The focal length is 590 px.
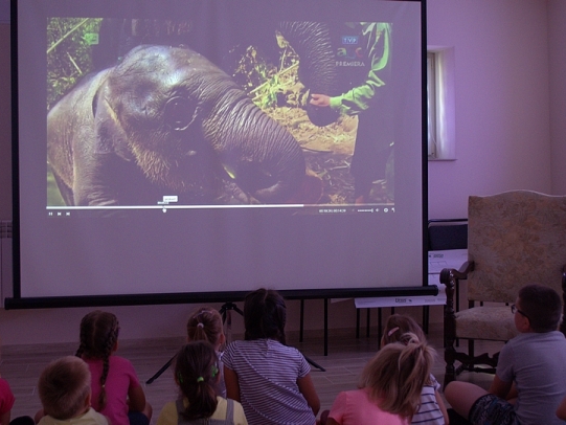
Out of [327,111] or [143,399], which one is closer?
[143,399]

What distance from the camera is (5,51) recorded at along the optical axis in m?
4.26

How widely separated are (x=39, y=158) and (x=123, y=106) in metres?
0.62

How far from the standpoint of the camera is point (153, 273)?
150 inches

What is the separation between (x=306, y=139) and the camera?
158 inches

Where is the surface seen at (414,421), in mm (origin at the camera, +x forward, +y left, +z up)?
(1869, -414, -655)

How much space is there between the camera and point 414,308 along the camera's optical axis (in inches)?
198

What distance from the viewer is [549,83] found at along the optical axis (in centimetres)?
527

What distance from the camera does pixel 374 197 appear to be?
4.12m

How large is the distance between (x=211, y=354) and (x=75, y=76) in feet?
8.80

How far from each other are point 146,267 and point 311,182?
4.03 feet

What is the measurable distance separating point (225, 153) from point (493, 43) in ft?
8.97

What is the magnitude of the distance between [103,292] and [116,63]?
147cm

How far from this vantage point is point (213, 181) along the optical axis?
12.8ft

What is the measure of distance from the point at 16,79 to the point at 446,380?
3186mm

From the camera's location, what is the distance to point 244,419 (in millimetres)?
1700

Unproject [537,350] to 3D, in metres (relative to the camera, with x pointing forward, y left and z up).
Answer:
(2.26, -0.96, -0.52)

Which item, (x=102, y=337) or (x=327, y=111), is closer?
(x=102, y=337)

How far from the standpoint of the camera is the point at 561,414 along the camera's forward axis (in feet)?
6.27

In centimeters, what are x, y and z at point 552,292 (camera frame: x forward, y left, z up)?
(235, -106, -31)

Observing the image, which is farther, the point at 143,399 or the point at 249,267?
the point at 249,267
